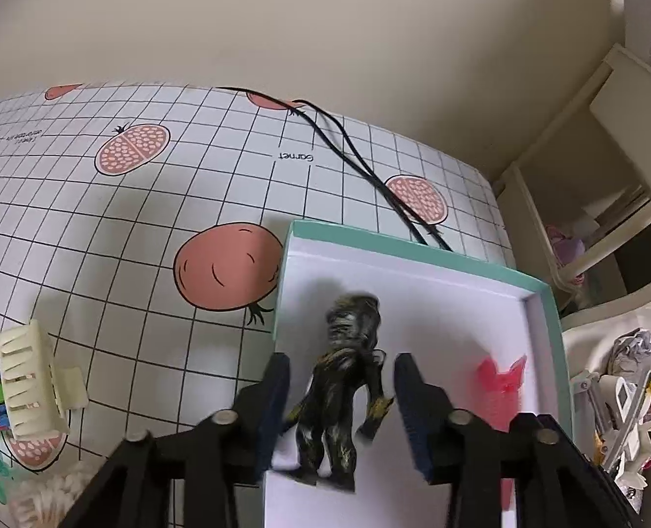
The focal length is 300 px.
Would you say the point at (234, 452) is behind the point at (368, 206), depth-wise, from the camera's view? nope
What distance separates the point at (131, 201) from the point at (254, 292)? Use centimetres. That's roughly 11.7 cm.
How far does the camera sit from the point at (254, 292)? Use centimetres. I'd say 17.7 cm.
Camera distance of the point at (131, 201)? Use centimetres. Maybe 18.1 cm.
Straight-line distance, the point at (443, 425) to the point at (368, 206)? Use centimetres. About 19.5 cm apart.
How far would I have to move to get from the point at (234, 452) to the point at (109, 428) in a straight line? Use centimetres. Approximately 11.4 cm.
